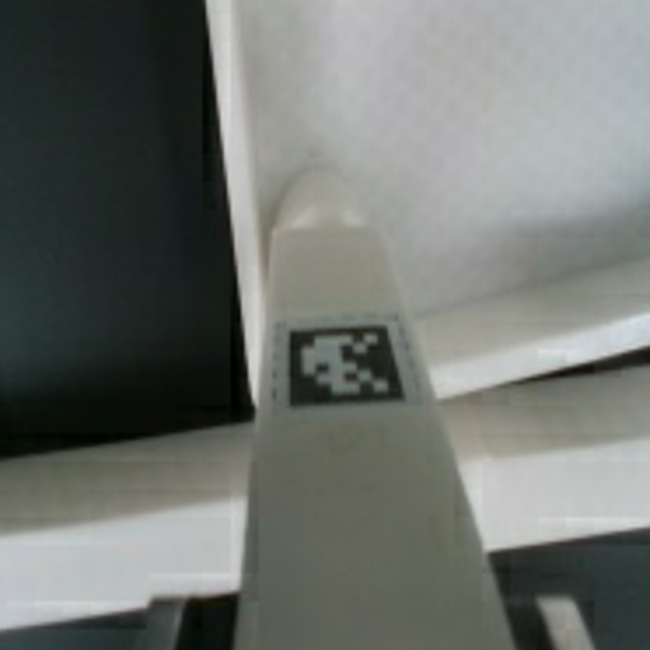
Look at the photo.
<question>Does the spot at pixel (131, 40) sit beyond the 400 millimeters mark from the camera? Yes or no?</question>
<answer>no</answer>
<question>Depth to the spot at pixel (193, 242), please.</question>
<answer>~192 millimeters</answer>
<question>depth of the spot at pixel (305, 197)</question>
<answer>~180 millimeters</answer>
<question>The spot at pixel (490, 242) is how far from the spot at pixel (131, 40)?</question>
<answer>~128 millimeters</answer>
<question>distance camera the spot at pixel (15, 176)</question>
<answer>~182 millimeters</answer>
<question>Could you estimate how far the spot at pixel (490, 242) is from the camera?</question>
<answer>~200 millimeters</answer>
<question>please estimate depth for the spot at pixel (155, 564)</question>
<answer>~182 millimeters</answer>
